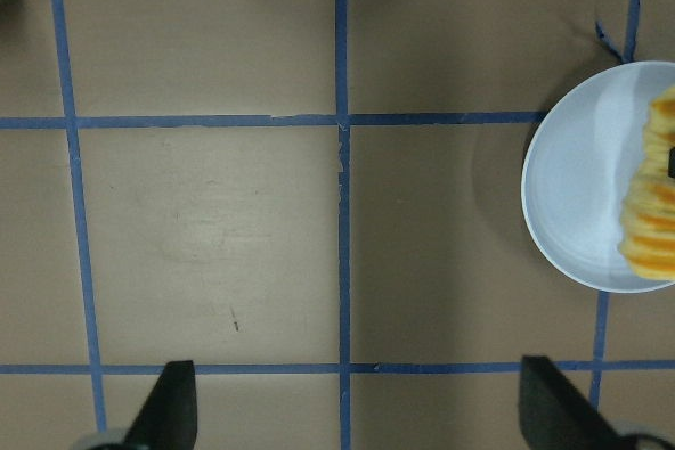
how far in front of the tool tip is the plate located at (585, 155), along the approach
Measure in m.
0.311m
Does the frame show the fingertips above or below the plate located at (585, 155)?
below
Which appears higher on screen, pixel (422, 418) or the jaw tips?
the jaw tips
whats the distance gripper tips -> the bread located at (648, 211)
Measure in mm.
365mm
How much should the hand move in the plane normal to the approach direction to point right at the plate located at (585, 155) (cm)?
22.3cm right / 4.4cm up
